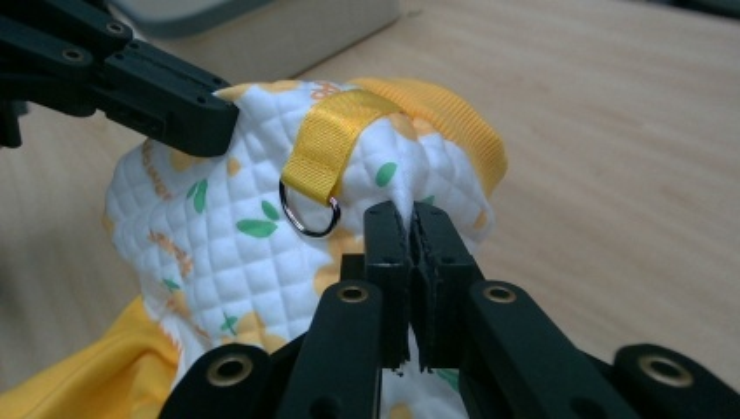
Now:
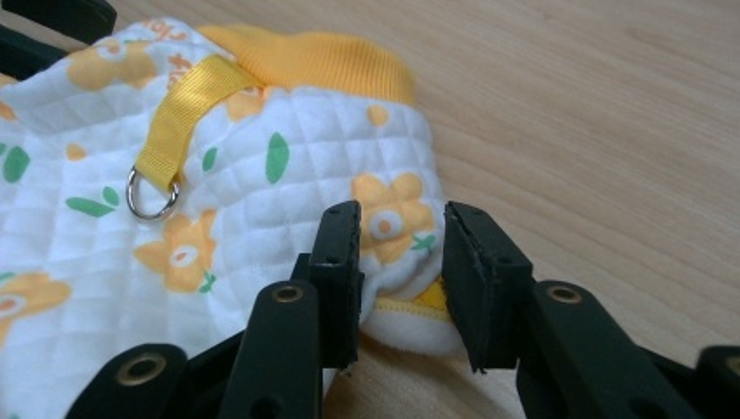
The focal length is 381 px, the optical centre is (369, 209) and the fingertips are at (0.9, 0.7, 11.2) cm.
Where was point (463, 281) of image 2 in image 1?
[571, 380]
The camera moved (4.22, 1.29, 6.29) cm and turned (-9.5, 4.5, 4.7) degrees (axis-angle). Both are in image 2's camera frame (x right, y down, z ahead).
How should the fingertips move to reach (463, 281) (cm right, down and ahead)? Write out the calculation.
Match in image 1: (571, 380)
Lens distortion: small
Without the rotation = (571, 380) rotated by (9.5, -4.5, -4.7) degrees = (534, 290)
Disparity in x = 534 - 463 = 71 px
Pixels from centre = 534 - 369 = 165 px
Depth = (focal length · move right - pixels from centre · move ahead) / disparity = (381 · 4.22 - 165 · 6.29) / 71 = (1607.82 - 1037.85) / 71 = 569.97 / 71 = 8.0 cm
Right of the camera = (x - centre x) · depth / focal length = (463 - 369) · 8.0 / 381 = 2.0 cm
Down from the camera = (y - centre y) · depth / focal length = (281 - 209) · 8.0 / 381 = 1.5 cm
Offset = (right, down, depth) - fingertips = (2.0, 1.5, 8.0) - (0.9, 0.7, 11.2) = (1.1, 0.8, -3.2) cm
Would closing now pinch that exact spot? maybe
